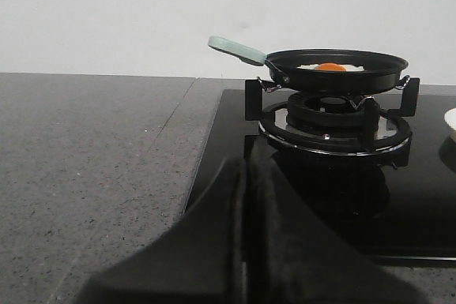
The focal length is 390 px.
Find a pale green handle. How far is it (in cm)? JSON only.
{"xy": [235, 50], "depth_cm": 38.9}
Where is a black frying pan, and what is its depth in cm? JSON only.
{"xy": [338, 73], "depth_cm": 38.2}
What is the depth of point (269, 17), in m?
0.721
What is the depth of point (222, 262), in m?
0.063
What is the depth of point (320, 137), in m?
0.421
